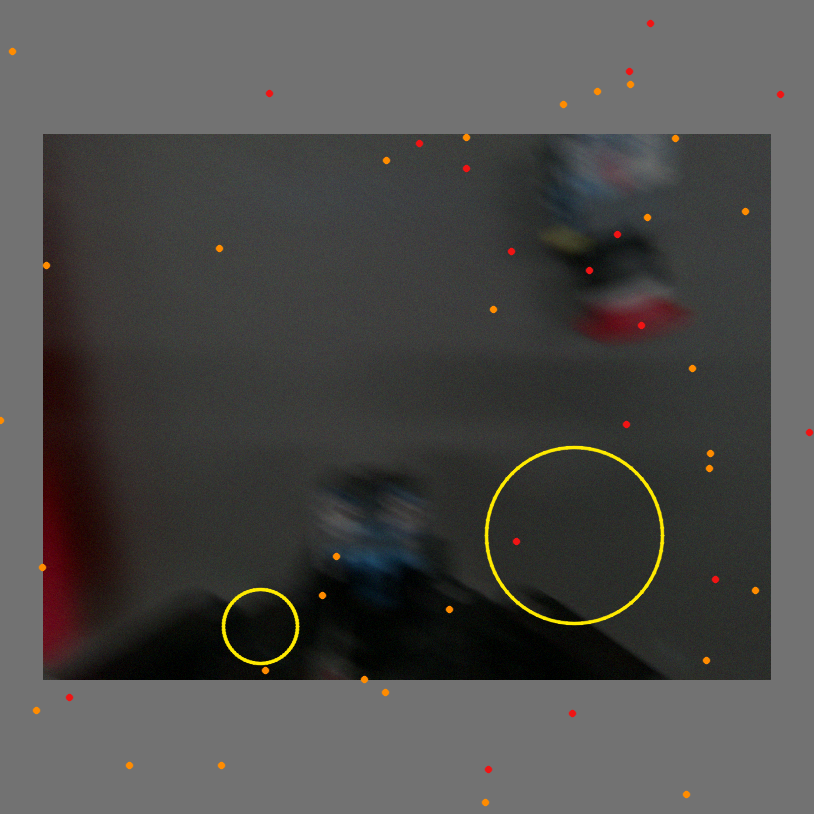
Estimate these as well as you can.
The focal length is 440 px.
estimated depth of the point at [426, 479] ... 22.6 cm.
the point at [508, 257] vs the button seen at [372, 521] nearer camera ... The button seen at [372, 521].
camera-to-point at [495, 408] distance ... 21.3 cm.
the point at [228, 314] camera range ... 20.0 cm.
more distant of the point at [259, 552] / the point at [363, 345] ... The point at [259, 552].
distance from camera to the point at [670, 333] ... 20.0 cm.
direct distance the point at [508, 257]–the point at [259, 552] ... 19.8 cm.
